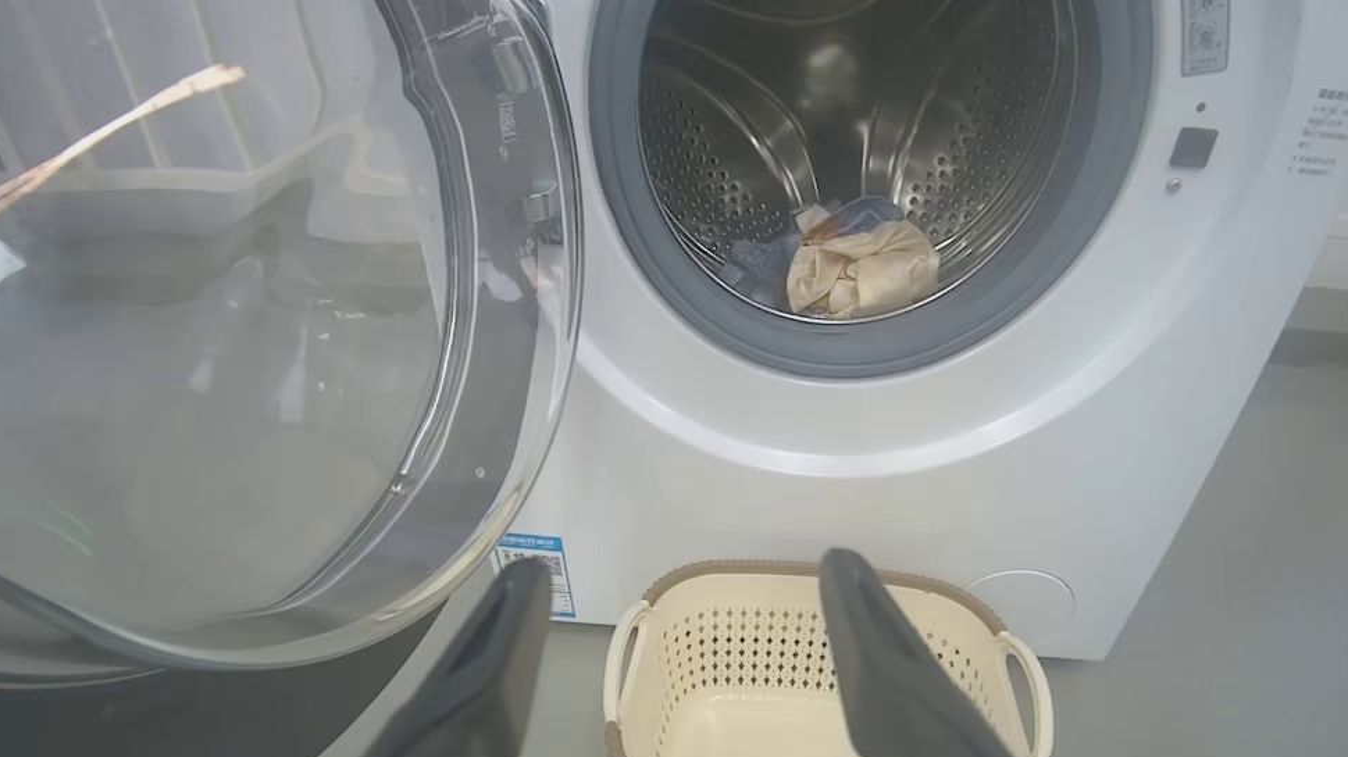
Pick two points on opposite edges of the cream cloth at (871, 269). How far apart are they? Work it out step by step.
Real size ~ 11.3 cm
Edges: (793, 257), (936, 280)
Size in the image = sqrt((936 - 793)**2 + (280 - 257)**2) = 145 px
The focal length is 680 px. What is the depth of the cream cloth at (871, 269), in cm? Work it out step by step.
Distance from the camera = focal length * real size / size in the image = 680 * 11.3 / 145 = 53.0 cm
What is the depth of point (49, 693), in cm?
19.4
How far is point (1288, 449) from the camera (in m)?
0.91
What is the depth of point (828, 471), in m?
0.52
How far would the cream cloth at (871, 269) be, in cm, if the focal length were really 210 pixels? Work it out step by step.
Distance from the camera = focal length * real size / size in the image = 210 * 11.3 / 145 = 16.4 cm
